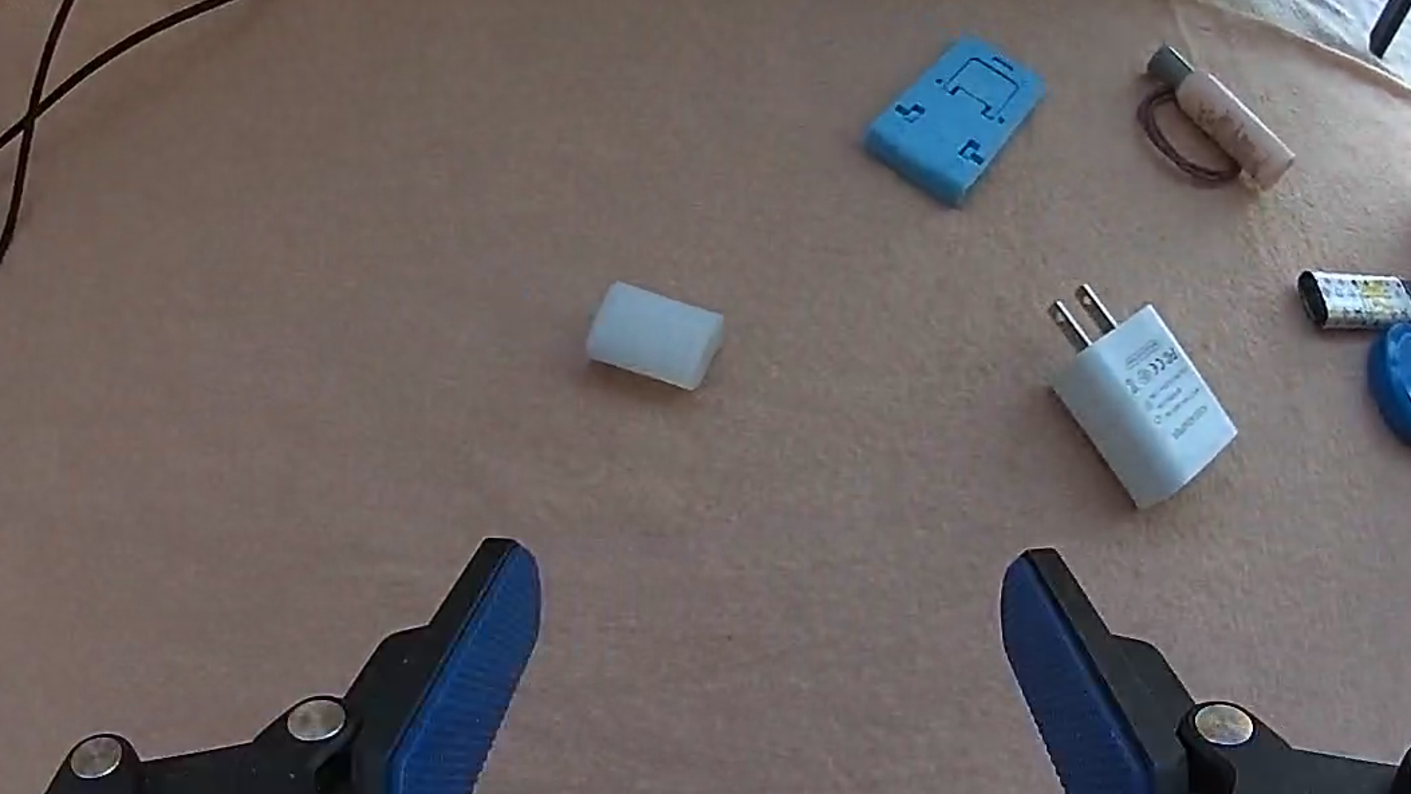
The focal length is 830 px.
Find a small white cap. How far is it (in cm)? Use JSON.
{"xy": [654, 335], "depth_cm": 19.8}
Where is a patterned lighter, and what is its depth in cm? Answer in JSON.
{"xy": [1364, 299], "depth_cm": 25.9}
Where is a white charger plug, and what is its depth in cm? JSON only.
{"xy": [1143, 403], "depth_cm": 20.2}
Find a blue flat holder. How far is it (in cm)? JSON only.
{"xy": [956, 118], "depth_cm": 25.9}
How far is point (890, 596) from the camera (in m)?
0.189
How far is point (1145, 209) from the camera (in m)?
0.266
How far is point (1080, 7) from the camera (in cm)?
31.9
